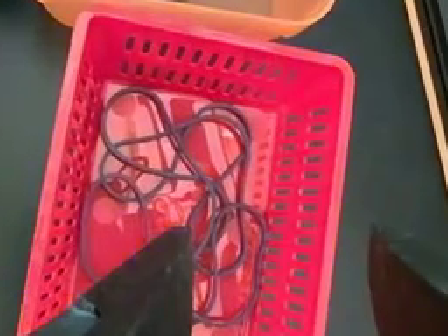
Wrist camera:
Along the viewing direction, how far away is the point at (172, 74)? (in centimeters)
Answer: 25.5
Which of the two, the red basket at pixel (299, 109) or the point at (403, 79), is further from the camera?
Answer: point at (403, 79)
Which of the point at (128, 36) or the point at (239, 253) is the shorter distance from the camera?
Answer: point at (128, 36)
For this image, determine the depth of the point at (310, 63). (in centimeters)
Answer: 23.4
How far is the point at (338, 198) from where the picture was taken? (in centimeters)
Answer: 23.1
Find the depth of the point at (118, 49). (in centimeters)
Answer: 23.6
